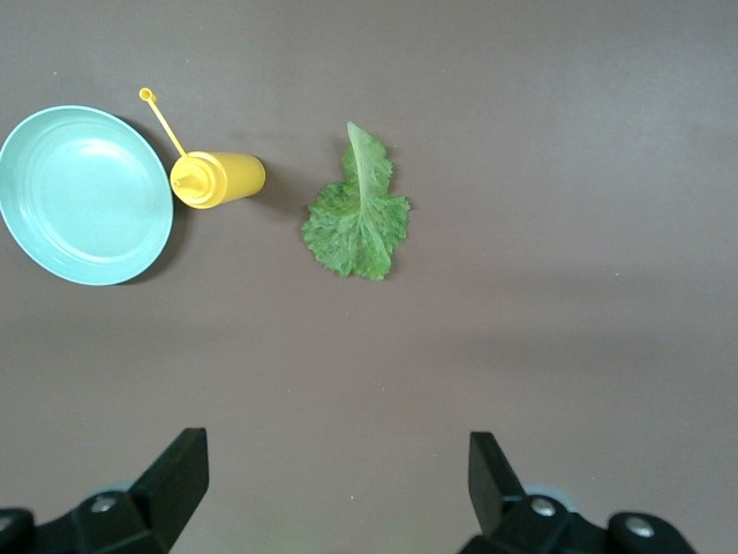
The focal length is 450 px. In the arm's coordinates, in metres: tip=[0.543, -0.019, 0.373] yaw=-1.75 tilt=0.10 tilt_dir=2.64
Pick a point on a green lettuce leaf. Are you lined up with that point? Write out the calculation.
Green lettuce leaf: at (354, 227)
Spot straight below the gripper: (369, 263)
Offset right in the image ≈ -0.017 m
Offset up in the image ≈ 0.043 m
Image right, in the arm's axes = (cos(yaw), sin(yaw)) = (cos(-1.75), sin(-1.75)) = (-0.178, -0.984)
Image up, in the arm's axes = (-sin(yaw), cos(yaw)) = (0.984, -0.178)
Move = offset right * image right + offset up * image up = -0.017 * (-0.178, -0.984) + 0.043 * (0.984, -0.178) = (0.045, 0.009) m
New position = tip + move = (0.543, -0.019) + (0.045, 0.009) = (0.588, -0.010) m
Distance to move = sqrt(0.045^2 + 0.009^2) = 0.046 m
Lined up (within 0.02 m)? 0.046 >= 0.02, so no
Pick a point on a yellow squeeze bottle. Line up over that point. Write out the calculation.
Yellow squeeze bottle: at (205, 179)
Spot straight below the gripper: (369, 263)
Offset right in the image ≈ -0.128 m
Offset up in the image ≈ 0.098 m
Image right, in the arm's axes = (cos(yaw), sin(yaw)) = (cos(-1.75), sin(-1.75)) = (-0.178, -0.984)
Image up, in the arm's axes = (-sin(yaw), cos(yaw)) = (0.984, -0.178)
Move = offset right * image right + offset up * image up = -0.128 * (-0.178, -0.984) + 0.098 * (0.984, -0.178) = (0.119, 0.109) m
New position = tip + move = (0.543, -0.019) + (0.119, 0.109) = (0.662, 0.090) m
Distance to move = sqrt(0.119^2 + 0.109^2) = 0.161 m
Lined up already (within 0.02 m)? 0.161 >= 0.02, so no
